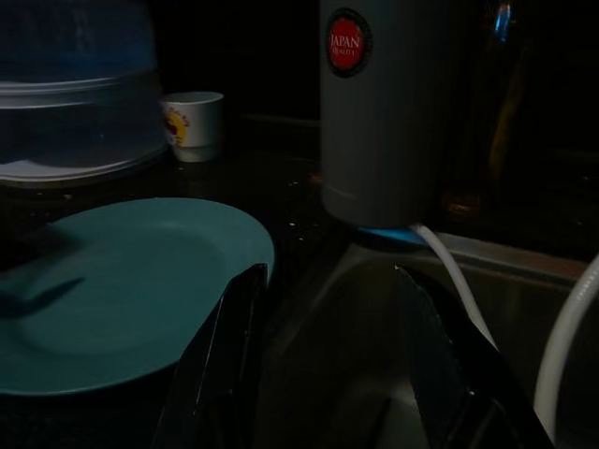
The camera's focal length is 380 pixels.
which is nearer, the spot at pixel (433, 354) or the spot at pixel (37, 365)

Out of the spot at pixel (433, 354) and the spot at pixel (37, 365), closest to the camera is the spot at pixel (433, 354).

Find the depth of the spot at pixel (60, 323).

The spot at pixel (60, 323) sits 243mm from the camera.

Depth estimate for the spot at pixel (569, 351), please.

The depth of the spot at pixel (569, 351) is 225mm.

